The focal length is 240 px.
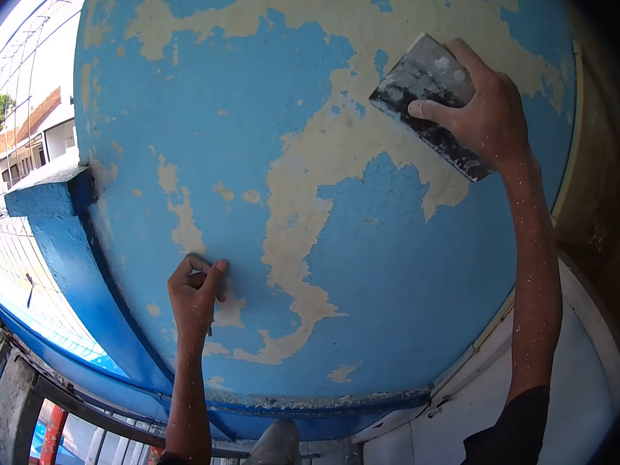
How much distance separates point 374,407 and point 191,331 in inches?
30.94

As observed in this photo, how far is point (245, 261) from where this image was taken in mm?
341

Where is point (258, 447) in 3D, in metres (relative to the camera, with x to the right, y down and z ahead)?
(-0.145, 0.670, 0.503)

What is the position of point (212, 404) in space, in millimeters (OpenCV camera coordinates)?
(-330, 598, 618)

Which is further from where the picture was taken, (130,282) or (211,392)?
(211,392)

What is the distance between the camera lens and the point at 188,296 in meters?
0.291

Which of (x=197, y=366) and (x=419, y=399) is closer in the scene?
(x=197, y=366)

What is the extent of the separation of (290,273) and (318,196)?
13.1 centimetres

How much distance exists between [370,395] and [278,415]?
339 millimetres

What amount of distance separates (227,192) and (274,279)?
0.506ft

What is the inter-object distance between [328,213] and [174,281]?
233mm

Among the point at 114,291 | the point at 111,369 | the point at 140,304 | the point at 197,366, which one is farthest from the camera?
the point at 111,369

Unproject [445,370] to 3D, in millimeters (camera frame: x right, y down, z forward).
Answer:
(519, 501, 673)

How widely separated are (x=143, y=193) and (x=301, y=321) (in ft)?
1.133

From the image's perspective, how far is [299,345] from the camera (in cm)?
47.2

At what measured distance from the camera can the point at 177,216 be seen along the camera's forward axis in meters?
0.289

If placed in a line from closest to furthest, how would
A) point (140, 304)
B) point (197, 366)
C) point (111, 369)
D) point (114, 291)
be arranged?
point (197, 366) → point (114, 291) → point (140, 304) → point (111, 369)

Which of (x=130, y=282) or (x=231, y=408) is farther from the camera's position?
(x=231, y=408)

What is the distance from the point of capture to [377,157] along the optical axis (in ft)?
0.897

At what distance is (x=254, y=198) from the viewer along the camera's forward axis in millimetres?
290

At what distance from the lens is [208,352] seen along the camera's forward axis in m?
0.482

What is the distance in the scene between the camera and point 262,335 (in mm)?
444

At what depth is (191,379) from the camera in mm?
265
